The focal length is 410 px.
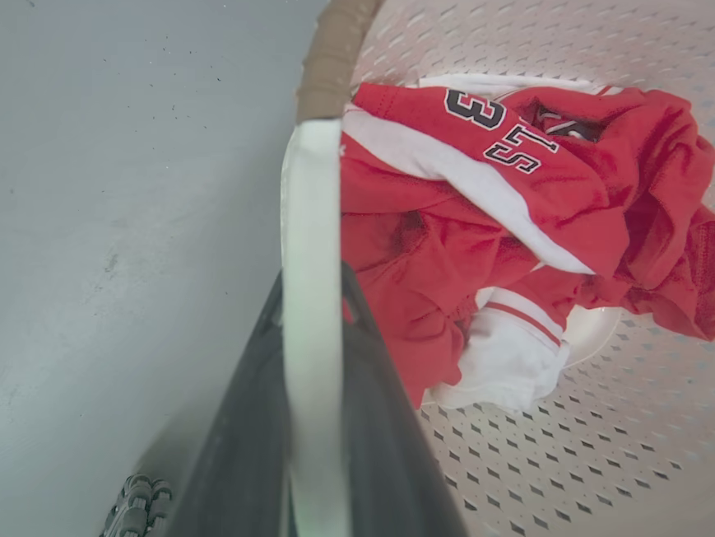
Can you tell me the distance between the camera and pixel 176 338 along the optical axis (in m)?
0.416

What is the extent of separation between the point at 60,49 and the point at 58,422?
1.275ft

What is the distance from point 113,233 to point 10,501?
300 mm

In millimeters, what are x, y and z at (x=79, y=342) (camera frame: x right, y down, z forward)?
(-290, 78, 400)

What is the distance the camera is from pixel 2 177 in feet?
1.197

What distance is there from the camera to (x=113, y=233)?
399 millimetres

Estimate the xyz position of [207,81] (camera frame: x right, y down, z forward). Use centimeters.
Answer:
(-16.1, -20.2, 41.2)

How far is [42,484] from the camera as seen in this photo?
1.309 ft

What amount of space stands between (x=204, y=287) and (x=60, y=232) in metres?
0.155

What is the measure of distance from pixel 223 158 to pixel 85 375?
272mm

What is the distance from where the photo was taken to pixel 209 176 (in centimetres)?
42.3

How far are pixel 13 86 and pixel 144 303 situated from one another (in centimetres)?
25.7

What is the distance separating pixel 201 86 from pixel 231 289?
0.222m

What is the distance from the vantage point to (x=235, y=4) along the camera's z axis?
41.1 cm

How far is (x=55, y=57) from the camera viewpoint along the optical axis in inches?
14.55

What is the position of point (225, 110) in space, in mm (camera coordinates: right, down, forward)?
(-144, -172, 421)

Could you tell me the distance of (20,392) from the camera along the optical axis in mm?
386

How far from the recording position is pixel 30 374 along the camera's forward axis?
1.269 ft
